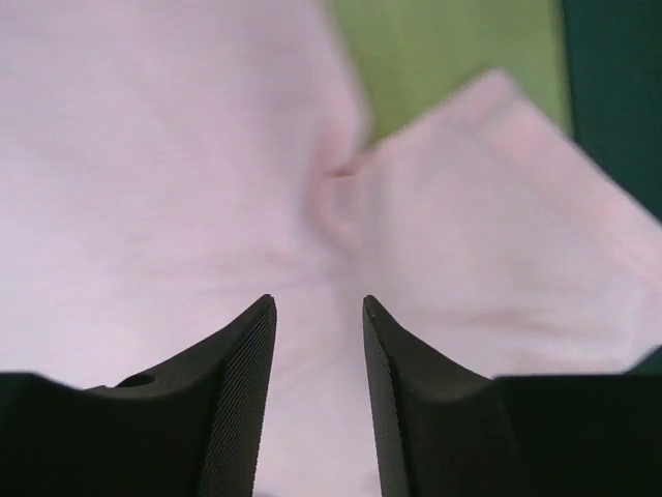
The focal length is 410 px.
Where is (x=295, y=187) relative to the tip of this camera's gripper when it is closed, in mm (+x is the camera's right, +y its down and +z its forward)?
(-14, -51, 61)

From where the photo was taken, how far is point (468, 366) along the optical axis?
23.9 cm

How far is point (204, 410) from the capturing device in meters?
0.070

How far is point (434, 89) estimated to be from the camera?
0.603ft

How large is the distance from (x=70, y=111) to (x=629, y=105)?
0.885ft

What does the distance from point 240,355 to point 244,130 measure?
0.139 meters

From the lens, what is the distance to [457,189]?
20.0 cm

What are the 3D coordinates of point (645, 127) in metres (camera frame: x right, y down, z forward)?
(0.139, -0.056, 0.179)

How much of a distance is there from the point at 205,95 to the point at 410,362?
0.561 feet

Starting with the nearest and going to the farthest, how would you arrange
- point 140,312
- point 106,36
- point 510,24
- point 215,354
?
point 215,354 → point 510,24 → point 106,36 → point 140,312

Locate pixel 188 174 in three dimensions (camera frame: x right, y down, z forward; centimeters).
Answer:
(-7.7, -4.2, 21.4)

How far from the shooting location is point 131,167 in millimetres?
217

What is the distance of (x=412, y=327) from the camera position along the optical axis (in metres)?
0.232

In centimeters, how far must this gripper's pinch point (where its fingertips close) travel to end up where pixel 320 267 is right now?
7.7

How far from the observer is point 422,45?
0.178 meters

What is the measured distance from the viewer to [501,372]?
240 mm

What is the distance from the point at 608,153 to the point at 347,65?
127mm

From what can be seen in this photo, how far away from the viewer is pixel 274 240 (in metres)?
0.223

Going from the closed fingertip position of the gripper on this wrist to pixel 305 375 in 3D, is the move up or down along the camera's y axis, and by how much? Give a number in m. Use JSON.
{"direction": "down", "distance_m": 0.060}

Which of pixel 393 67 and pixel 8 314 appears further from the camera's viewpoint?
pixel 8 314

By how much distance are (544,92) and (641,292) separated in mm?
120

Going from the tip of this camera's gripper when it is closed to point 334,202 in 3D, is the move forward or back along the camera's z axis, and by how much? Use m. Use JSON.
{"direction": "forward", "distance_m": 0.061}

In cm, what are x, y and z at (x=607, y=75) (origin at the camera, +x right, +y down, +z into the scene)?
(11.8, -7.7, 17.3)

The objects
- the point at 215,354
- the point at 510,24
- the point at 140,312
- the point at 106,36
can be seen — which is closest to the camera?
the point at 215,354

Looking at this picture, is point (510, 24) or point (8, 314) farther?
point (8, 314)

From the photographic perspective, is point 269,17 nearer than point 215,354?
No

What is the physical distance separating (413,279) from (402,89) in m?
0.097
